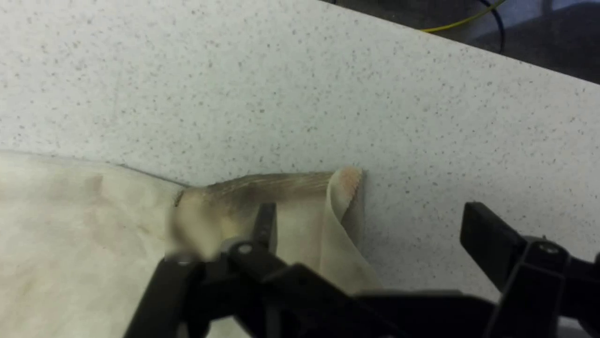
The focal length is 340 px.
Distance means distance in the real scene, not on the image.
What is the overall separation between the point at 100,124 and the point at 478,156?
0.243 m

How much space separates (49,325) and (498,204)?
327 millimetres

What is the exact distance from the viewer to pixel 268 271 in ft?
0.330

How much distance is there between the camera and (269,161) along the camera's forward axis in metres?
0.222

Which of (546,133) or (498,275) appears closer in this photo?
(498,275)

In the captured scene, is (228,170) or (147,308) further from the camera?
(228,170)

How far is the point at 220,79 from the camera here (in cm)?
20.6

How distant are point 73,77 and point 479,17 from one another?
1.165 m

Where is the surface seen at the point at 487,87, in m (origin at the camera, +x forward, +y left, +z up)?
(0.219, -0.118, 0.052)

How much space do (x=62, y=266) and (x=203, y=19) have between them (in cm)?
18.5

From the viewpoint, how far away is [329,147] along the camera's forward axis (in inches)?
8.77

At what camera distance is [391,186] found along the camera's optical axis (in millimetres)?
234

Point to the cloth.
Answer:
(71,234)

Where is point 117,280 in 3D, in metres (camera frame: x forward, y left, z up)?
(0.235, 0.126, -0.076)

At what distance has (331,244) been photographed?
0.220 m

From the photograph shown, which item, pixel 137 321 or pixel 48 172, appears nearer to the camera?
pixel 137 321

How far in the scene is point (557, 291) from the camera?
88mm

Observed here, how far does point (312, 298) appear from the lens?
86 millimetres
